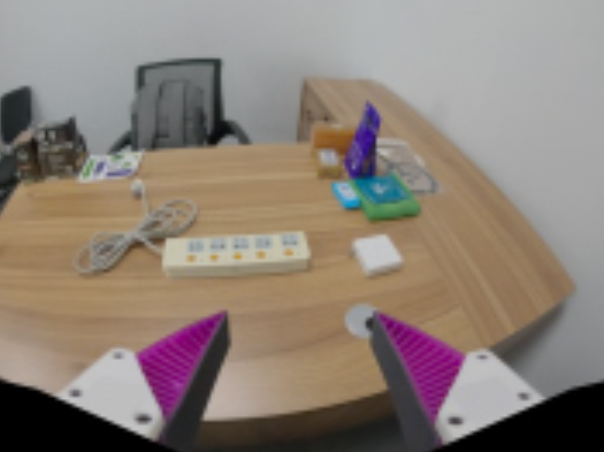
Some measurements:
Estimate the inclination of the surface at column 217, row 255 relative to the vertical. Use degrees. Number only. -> 89
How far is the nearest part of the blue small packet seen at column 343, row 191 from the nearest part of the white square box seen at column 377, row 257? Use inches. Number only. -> 4.4
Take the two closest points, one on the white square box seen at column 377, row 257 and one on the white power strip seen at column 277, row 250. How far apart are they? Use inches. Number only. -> 3.7
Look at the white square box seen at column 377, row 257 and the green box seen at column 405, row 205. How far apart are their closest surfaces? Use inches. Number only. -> 2.9
